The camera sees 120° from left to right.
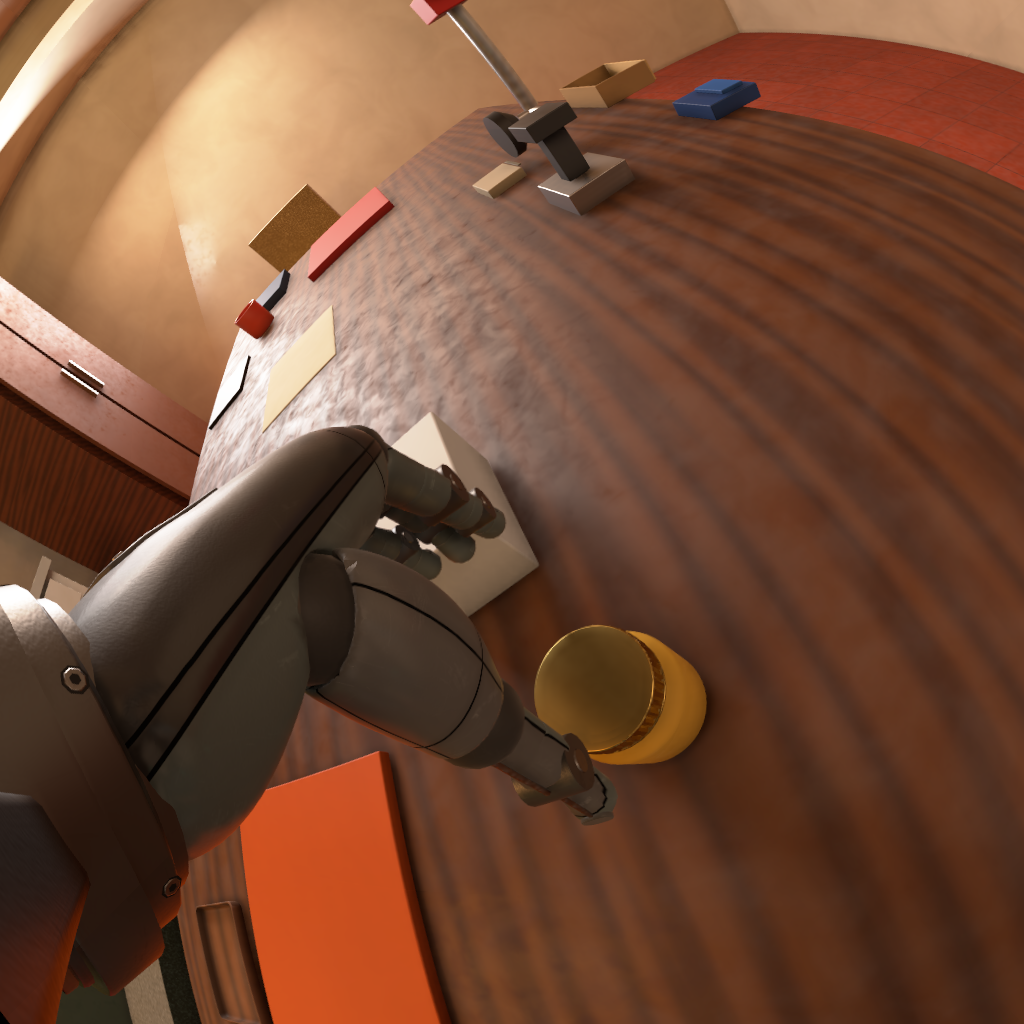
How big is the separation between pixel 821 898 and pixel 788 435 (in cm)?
28.2

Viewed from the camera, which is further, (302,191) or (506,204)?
(302,191)

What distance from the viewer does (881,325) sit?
27.2cm

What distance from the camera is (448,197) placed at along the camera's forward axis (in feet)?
3.077

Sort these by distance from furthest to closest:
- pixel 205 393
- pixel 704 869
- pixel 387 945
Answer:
pixel 205 393, pixel 387 945, pixel 704 869

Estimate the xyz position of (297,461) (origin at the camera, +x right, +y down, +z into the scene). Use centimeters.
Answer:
(-4.8, -1.1, 10.2)

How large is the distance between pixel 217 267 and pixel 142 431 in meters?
1.530

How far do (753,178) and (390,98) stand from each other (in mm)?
3587

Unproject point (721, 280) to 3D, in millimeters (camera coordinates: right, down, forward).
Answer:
(190, -210, 380)

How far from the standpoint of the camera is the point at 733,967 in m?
0.159

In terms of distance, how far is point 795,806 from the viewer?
0.191m

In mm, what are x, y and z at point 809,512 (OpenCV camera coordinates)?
(181, 0, 259)

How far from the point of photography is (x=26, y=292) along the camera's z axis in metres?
2.255

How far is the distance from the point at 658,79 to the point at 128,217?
4277mm

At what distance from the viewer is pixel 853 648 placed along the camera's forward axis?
0.212 m

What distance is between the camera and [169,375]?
3.384 m

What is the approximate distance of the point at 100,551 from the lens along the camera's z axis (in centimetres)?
240.6

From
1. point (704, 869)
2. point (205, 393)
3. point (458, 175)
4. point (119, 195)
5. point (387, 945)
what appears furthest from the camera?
point (205, 393)

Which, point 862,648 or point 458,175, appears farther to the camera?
point 458,175

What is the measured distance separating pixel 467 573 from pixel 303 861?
0.313 meters

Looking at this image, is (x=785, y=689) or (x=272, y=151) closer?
(x=785, y=689)

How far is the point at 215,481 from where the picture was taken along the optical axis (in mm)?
927

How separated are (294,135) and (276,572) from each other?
156.34 inches
